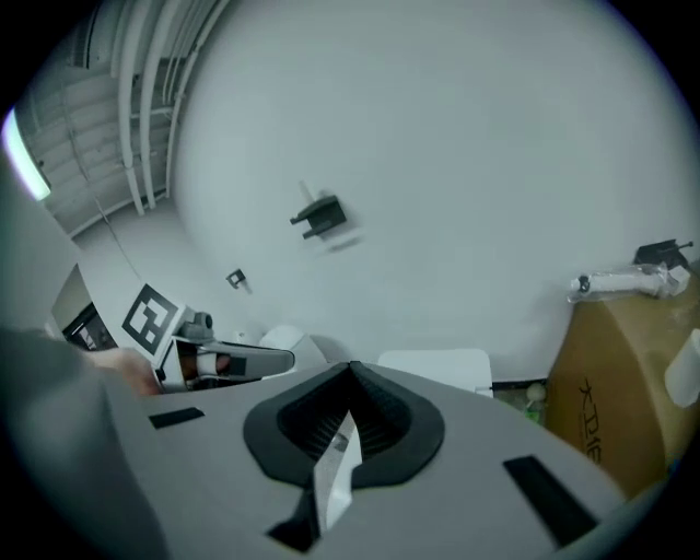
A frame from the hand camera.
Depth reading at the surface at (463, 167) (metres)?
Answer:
0.317 m
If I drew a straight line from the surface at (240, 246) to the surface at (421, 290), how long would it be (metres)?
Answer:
1.167 m
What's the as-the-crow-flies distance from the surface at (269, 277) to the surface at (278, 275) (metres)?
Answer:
0.119 m
